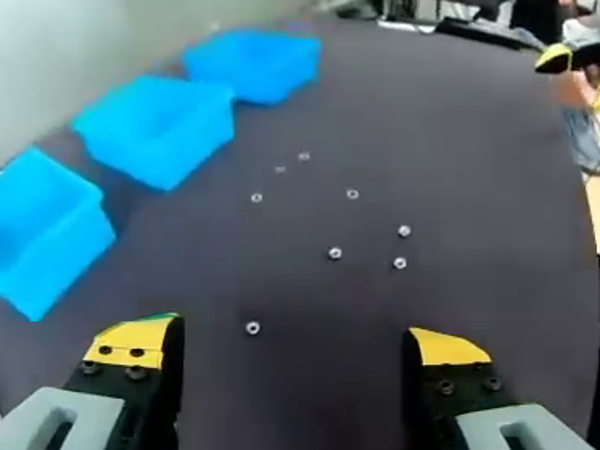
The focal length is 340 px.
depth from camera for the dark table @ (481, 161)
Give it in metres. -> I'd say 0.299 m.
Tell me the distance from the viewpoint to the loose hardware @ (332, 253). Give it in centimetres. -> About 24.4 cm.
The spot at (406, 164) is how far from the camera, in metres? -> Estimated at 0.301 m.
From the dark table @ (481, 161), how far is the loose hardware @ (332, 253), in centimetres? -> It comes to 18.4 cm.
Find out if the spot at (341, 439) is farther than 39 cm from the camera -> no
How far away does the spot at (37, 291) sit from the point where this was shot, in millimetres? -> 197 mm, roughly.
